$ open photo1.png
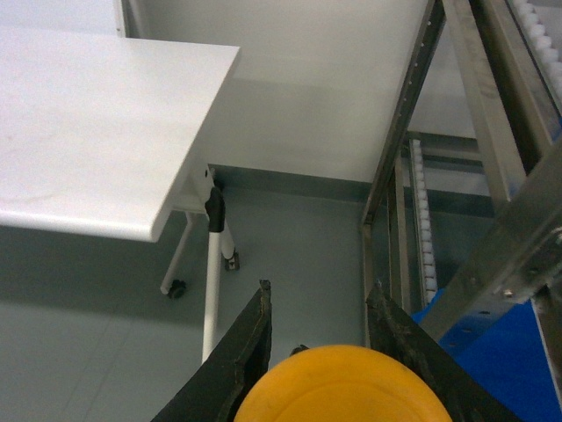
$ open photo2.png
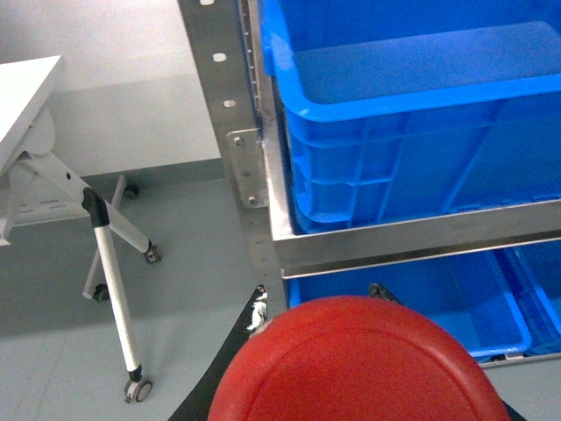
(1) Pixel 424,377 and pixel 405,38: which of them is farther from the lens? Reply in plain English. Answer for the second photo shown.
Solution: Of the pair pixel 424,377 and pixel 405,38, the one farther out is pixel 405,38.
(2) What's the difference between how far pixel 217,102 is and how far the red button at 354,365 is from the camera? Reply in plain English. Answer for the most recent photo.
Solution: Relative to the red button at 354,365, pixel 217,102 is further back by 30.0 centimetres.
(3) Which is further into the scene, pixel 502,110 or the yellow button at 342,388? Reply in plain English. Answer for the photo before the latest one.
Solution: Of the two, pixel 502,110 and the yellow button at 342,388, the farther is pixel 502,110.
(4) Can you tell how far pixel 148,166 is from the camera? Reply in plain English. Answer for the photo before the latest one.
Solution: Judging by eye, pixel 148,166 is 46.3 centimetres from the camera.
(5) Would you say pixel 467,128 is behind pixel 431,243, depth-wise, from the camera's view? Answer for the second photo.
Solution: No.
